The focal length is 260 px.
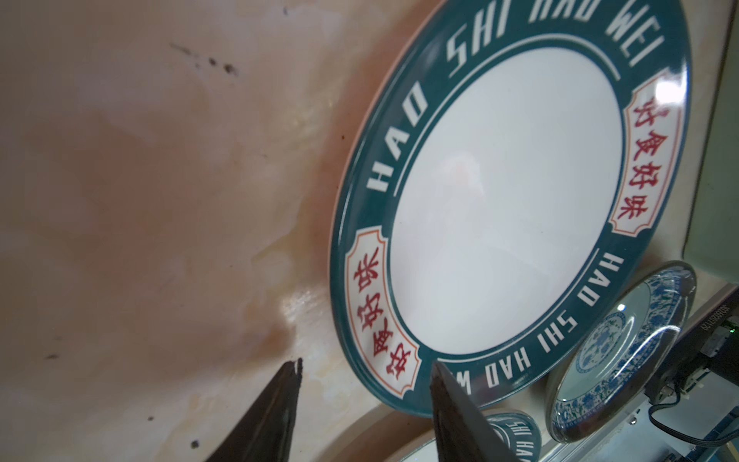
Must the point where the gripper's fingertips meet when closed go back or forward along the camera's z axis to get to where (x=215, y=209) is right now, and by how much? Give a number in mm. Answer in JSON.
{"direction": "back", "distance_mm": 18}

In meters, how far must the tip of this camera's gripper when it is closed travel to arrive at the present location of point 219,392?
0.056

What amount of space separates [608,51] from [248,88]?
0.425ft

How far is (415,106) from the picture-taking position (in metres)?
0.075

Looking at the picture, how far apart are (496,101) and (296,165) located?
7.2 cm

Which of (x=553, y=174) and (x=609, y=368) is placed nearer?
(x=553, y=174)

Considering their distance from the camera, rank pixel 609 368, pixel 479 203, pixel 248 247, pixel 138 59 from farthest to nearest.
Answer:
pixel 609 368, pixel 479 203, pixel 248 247, pixel 138 59

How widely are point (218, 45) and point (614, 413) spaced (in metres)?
0.367

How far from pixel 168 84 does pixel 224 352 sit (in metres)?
0.081

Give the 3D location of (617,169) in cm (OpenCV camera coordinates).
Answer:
(12.6, -2.6, 12.8)

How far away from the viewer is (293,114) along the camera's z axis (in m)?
0.076

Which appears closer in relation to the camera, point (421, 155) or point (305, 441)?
point (421, 155)

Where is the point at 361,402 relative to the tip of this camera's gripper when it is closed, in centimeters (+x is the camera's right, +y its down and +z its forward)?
(-0.2, 3.2, 3.3)

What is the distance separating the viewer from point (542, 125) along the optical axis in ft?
0.340

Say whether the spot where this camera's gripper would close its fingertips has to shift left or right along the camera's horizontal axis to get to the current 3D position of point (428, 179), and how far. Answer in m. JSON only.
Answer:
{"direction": "right", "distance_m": 0.023}

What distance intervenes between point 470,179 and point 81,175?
0.117 m

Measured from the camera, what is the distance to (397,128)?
75 millimetres

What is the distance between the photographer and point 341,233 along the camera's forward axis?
0.076m

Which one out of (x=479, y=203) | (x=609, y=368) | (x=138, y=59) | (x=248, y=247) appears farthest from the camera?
(x=609, y=368)

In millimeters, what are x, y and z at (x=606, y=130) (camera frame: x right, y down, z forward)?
(110, -41, 117)

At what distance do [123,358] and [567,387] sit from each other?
27.9 cm

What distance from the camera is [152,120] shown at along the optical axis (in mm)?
65

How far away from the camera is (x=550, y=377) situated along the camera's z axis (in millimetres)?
175

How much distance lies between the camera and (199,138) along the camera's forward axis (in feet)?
0.230

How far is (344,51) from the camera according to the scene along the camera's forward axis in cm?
7.5

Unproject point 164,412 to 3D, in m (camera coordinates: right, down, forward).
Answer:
(-0.072, 0.062, 0.092)

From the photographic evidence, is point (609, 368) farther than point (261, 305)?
Yes
